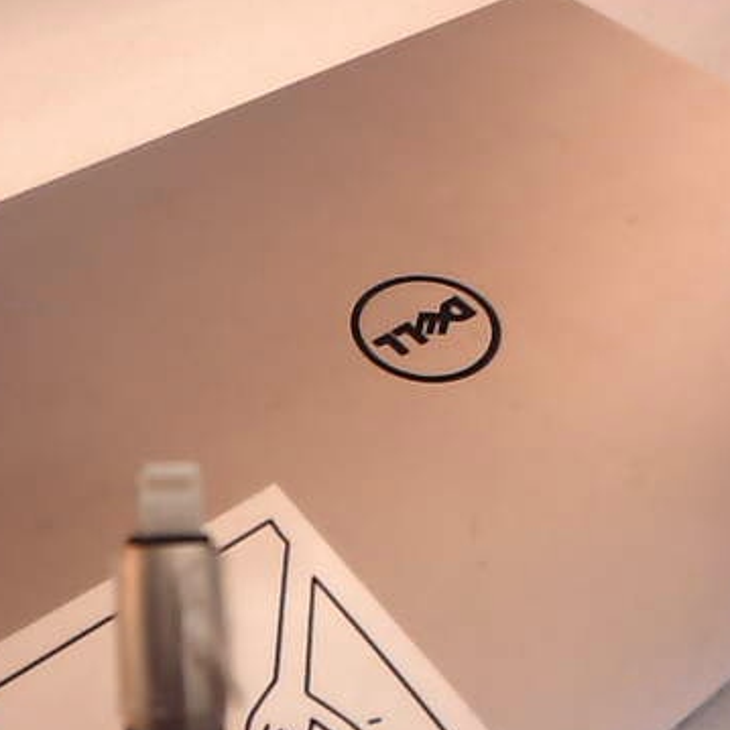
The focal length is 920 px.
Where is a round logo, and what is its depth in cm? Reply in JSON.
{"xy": [423, 328], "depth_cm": 24.9}
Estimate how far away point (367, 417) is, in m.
0.23
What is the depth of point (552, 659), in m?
0.19
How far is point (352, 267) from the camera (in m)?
0.26
